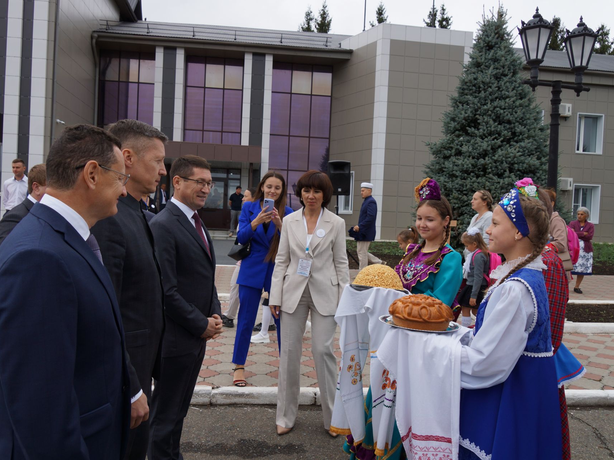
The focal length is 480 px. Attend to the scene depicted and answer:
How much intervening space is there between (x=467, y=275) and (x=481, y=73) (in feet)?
27.6

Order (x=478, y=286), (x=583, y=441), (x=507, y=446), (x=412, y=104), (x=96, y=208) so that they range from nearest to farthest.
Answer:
(x=96, y=208)
(x=507, y=446)
(x=583, y=441)
(x=478, y=286)
(x=412, y=104)

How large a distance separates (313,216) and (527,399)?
2468 mm

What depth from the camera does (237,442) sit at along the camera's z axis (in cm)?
381

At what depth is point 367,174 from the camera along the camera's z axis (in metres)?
22.0

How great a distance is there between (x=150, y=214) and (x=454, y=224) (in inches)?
107

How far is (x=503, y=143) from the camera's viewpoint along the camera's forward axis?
42.9ft

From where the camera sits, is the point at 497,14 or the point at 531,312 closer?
the point at 531,312

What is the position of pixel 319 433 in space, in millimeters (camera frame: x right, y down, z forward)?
(107, 1701, 4050)

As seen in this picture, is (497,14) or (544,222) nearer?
(544,222)

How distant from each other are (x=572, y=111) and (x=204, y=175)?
81.8 feet

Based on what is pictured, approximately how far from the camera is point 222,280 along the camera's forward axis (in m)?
10.8

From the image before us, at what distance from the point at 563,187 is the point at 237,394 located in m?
22.6

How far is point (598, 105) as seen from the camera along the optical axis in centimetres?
2378

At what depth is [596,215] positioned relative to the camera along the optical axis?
24.1 meters

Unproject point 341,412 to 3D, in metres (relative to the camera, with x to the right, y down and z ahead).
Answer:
(0.22, 1.20, 3.19)

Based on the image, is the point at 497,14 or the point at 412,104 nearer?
the point at 497,14

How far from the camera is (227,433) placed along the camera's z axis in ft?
13.0

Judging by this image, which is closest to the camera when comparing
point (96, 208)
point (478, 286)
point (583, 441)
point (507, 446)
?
point (96, 208)

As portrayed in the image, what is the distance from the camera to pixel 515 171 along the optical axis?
42.3 ft

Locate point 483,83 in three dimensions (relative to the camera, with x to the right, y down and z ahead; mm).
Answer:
(4889, -4043, 13476)

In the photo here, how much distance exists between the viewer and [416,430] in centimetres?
240

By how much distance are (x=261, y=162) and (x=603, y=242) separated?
56.0 feet
